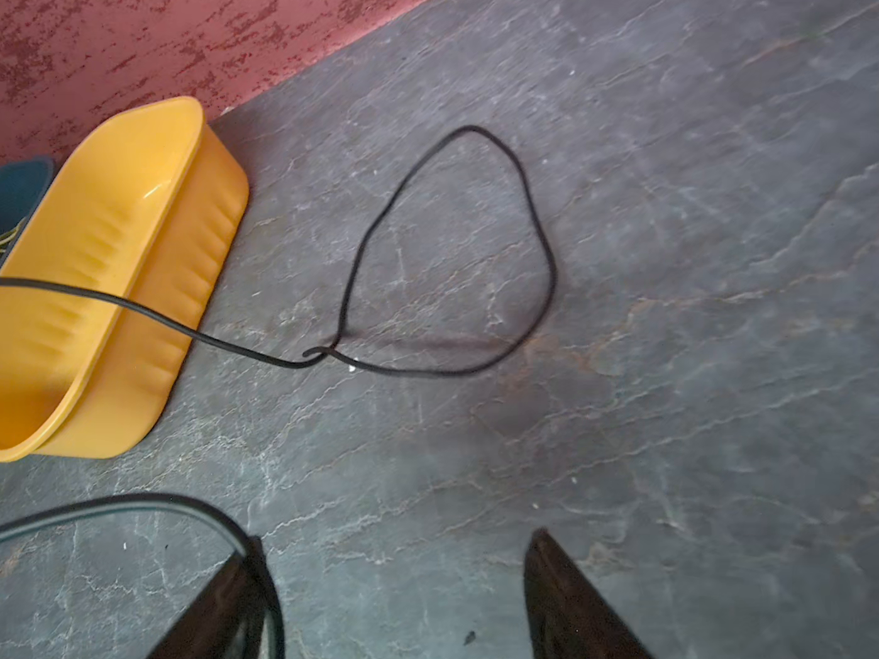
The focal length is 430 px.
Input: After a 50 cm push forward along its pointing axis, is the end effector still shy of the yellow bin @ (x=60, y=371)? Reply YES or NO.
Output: NO
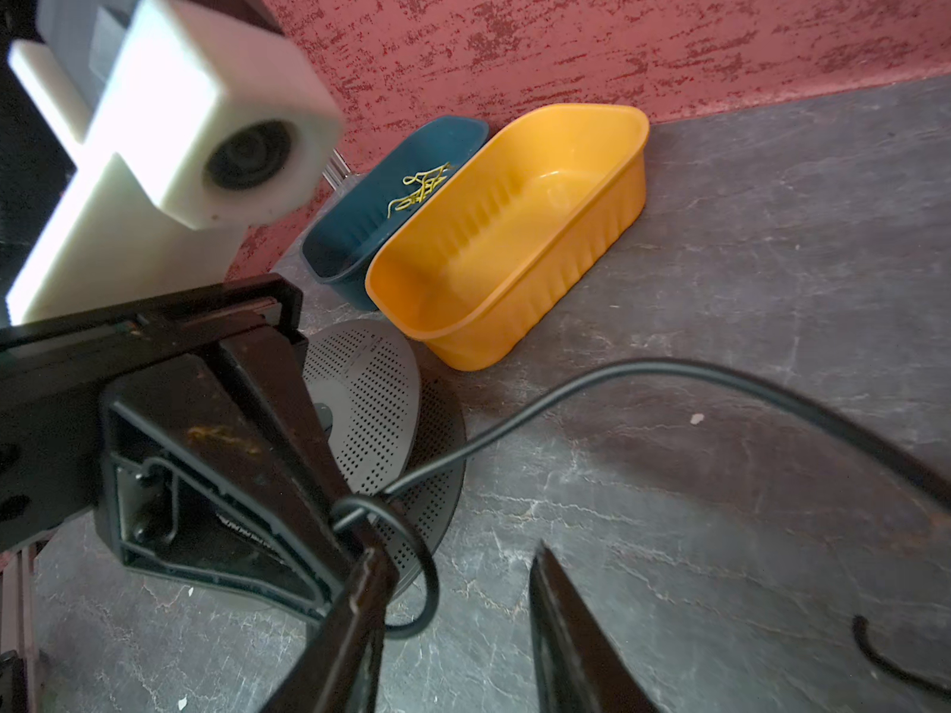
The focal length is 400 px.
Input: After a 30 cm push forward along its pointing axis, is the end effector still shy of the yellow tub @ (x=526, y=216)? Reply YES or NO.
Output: YES
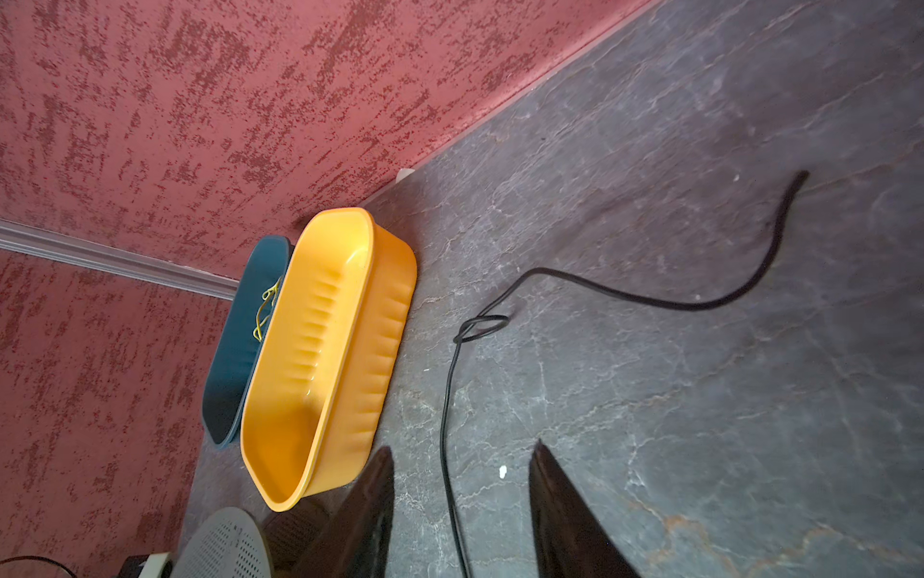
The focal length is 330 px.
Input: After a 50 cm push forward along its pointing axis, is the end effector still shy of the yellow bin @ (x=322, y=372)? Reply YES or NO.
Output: NO
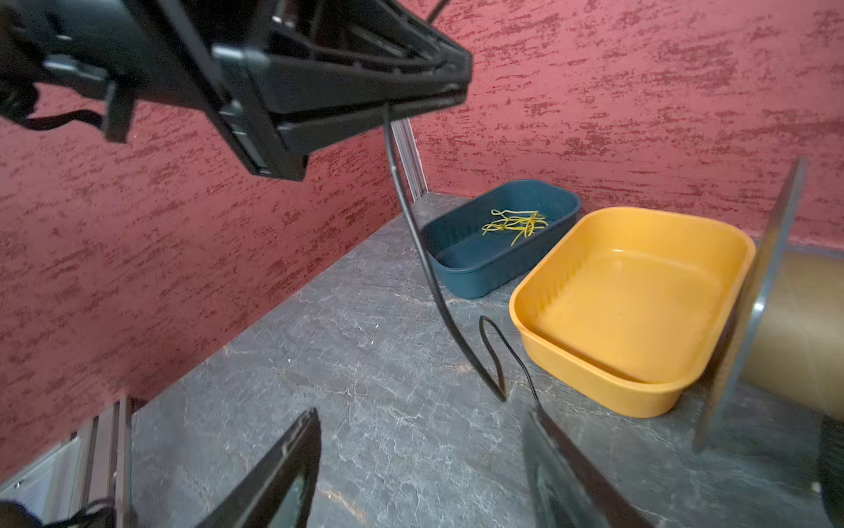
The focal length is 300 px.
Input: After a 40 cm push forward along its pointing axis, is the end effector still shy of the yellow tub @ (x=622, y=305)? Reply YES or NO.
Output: NO
